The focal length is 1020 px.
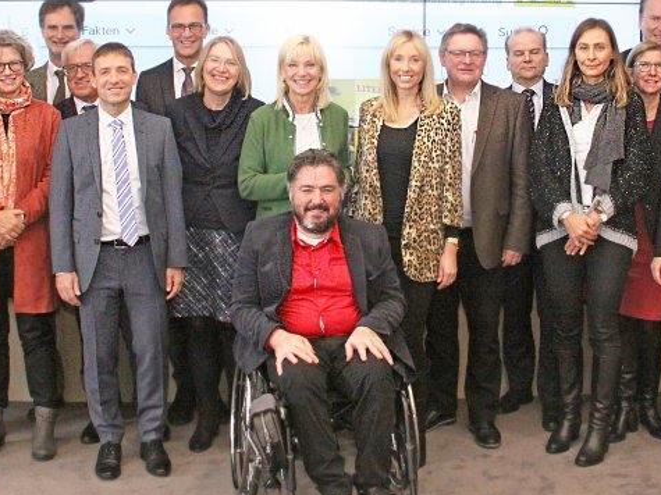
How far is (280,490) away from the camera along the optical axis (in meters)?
3.11

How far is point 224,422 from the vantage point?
14.6 ft

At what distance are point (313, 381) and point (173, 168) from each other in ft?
3.60

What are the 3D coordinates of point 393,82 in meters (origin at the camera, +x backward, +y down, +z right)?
(-3.82, -0.62, 0.24)

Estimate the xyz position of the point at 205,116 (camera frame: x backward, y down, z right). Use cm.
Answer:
(-394, -51, -48)

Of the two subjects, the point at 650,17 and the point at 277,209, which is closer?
the point at 277,209

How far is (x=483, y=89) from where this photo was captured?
3.98 metres

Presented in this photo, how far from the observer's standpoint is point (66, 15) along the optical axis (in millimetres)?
4600

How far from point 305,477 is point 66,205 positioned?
52.2 inches

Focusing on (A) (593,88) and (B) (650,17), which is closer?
(A) (593,88)

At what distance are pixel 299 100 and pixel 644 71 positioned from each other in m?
1.32

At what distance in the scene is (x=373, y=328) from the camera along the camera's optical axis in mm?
3254

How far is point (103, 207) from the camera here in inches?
147

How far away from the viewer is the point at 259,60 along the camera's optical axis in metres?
5.02

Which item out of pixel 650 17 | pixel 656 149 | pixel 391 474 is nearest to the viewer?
pixel 391 474

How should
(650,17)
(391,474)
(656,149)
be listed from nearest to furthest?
(391,474) < (656,149) < (650,17)

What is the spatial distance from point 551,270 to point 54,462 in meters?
2.04

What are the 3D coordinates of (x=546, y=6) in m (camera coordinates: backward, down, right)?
(-5.02, -1.20, 1.08)

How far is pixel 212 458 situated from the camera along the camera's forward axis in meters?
4.00

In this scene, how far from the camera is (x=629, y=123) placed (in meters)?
3.72

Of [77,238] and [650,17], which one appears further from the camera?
[650,17]

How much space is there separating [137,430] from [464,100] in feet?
6.36

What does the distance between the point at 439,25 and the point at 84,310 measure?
7.61 ft
